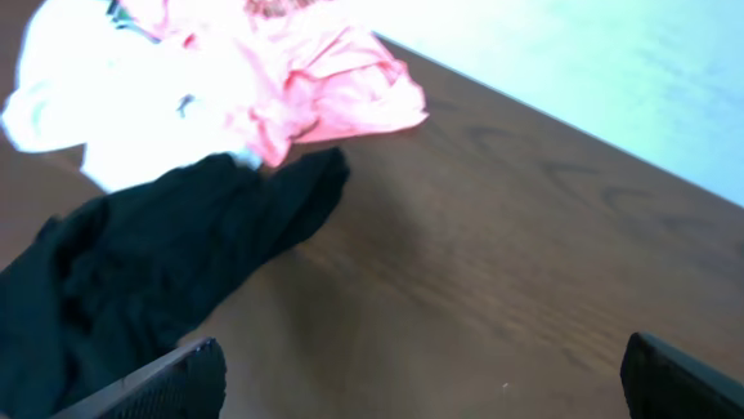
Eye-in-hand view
how far is the pink garment @ column 306, row 76 in front of gripper along the direction its pointing
A: 0.21 m
B: 1.75 m
C: 0.87 m
D: 0.43 m
=> D: 0.43 m
would 0.3 m of forward travel leave the gripper short of the black garment @ column 126, row 271
A: Yes
B: No
=> B: No
Which way to the pink garment @ column 306, row 76 from the tool tip, left or right?
A: right
B: left
=> B: left
Operator question: is the black garment @ column 126, row 271 on the right of the gripper?
A: Yes
B: No
=> B: No
